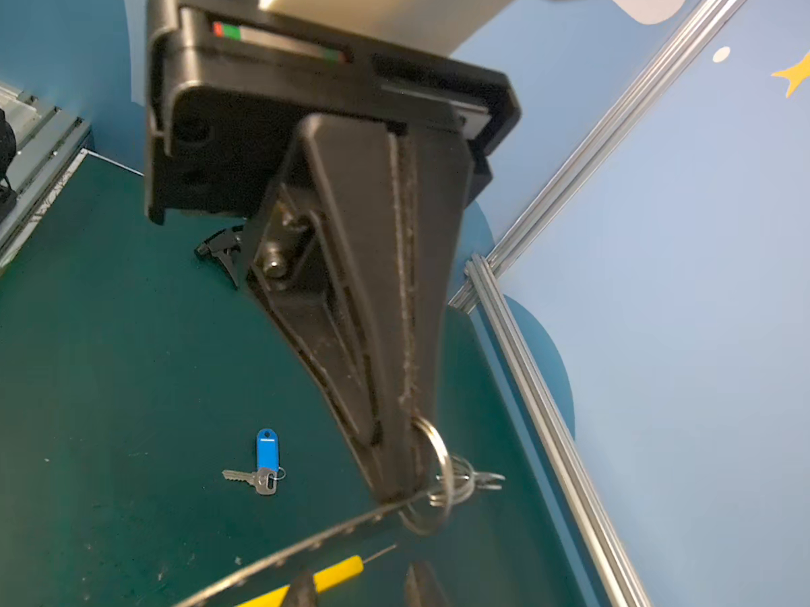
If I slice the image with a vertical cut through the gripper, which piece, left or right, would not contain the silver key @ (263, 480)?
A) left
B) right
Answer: B)
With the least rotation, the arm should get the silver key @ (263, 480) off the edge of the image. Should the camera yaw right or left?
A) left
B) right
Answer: B)
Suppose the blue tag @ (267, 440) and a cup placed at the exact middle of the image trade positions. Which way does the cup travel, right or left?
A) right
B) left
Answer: B)
